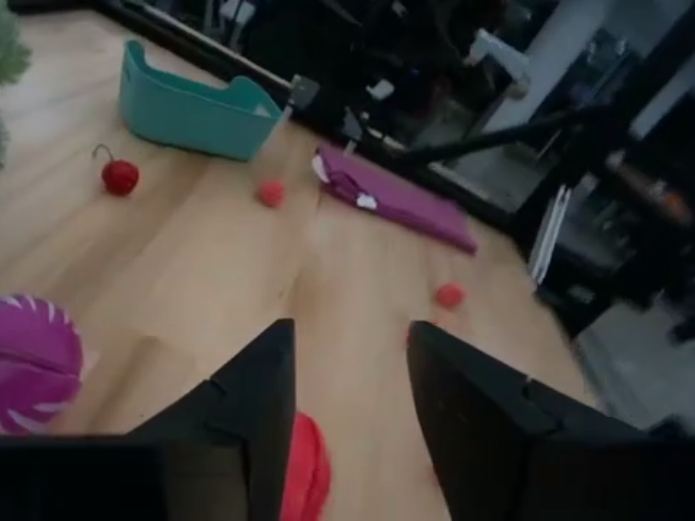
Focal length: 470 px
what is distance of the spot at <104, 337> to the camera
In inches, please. 9.4 in.
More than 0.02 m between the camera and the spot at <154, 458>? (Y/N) Y.
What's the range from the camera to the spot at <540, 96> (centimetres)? 440.3 cm.
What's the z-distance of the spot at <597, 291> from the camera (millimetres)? 837 mm.
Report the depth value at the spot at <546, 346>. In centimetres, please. 53.2 cm.
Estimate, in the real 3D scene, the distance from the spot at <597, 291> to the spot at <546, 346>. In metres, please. 0.372 m.
